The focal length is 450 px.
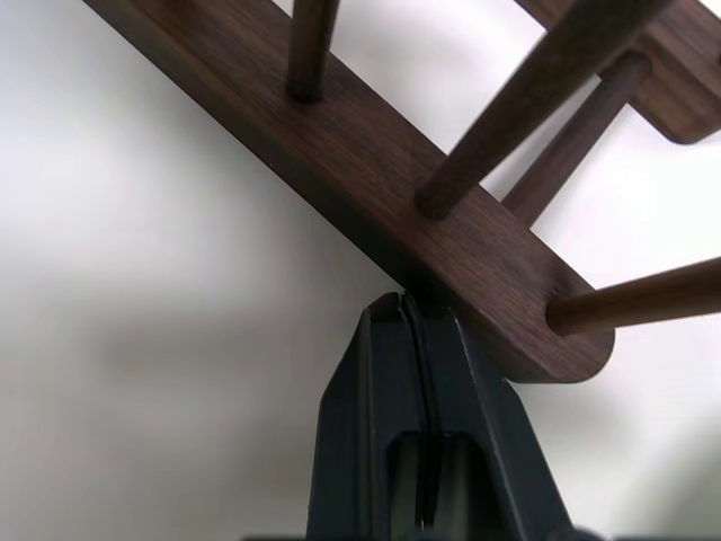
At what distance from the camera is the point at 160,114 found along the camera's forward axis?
0.107 meters

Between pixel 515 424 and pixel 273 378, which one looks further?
pixel 273 378

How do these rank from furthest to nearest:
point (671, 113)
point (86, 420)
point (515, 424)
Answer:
point (671, 113), point (86, 420), point (515, 424)

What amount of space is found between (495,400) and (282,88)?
0.241ft

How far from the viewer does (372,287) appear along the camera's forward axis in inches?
4.25

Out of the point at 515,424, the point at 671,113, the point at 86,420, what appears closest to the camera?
the point at 515,424

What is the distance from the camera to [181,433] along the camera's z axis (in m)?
0.090

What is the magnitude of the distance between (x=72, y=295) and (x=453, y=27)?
129 millimetres

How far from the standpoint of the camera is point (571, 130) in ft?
0.427

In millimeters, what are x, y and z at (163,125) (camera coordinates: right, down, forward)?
(-46, -35, 106)

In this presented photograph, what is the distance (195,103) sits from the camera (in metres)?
0.108

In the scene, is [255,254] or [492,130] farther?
[255,254]

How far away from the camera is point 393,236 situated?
0.090 meters

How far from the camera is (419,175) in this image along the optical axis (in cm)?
9.0

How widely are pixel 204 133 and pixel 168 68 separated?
0.053 ft

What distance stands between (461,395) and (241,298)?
0.183ft

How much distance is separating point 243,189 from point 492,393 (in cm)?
7.3

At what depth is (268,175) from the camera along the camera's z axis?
4.27 inches

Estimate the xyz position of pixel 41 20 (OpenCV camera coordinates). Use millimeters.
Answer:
(-75, -60, 105)

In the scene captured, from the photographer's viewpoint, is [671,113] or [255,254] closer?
[255,254]

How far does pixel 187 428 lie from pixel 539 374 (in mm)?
74

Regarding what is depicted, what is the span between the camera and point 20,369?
0.088 m

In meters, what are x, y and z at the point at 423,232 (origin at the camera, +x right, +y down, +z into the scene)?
(0.014, -0.008, 0.089)
